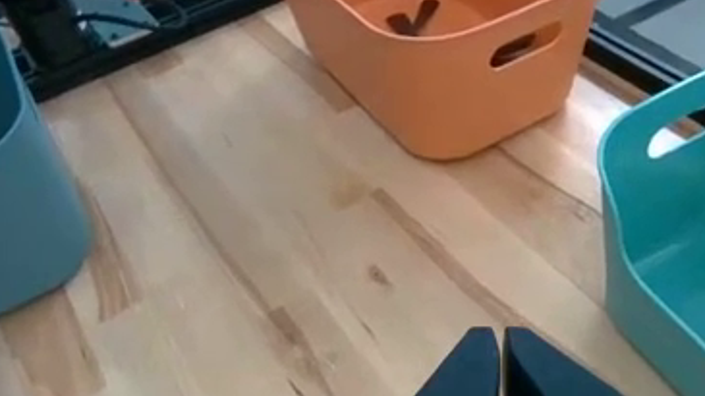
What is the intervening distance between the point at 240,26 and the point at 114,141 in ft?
0.61

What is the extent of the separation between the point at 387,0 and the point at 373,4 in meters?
0.01

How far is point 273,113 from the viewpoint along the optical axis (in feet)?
1.84

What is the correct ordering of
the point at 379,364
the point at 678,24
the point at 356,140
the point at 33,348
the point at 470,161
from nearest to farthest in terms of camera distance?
the point at 379,364, the point at 33,348, the point at 470,161, the point at 356,140, the point at 678,24

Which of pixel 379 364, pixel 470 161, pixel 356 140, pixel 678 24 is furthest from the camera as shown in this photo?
pixel 678 24

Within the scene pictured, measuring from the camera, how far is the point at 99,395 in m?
0.39

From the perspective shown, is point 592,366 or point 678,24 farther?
point 678,24

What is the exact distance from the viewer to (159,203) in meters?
0.50

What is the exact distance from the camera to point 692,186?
1.187ft

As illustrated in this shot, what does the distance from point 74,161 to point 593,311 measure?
43.0 cm

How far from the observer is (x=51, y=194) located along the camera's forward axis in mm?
422

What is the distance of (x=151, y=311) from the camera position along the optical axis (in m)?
0.43

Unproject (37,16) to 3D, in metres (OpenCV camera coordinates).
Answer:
(-0.266, -0.154, 0.600)

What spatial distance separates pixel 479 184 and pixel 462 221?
38 mm

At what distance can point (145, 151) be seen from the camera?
0.55 meters

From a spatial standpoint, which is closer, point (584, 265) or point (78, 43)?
point (584, 265)

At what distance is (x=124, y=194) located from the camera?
51.8cm

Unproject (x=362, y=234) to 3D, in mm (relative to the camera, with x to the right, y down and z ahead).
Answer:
(8, 26, 444)

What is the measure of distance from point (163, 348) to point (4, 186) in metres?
0.13

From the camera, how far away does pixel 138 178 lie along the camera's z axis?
0.53m

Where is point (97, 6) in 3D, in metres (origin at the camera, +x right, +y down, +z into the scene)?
(-0.241, -0.182, 0.668)

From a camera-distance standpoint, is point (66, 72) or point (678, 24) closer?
point (66, 72)

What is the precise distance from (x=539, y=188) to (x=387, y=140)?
0.429ft
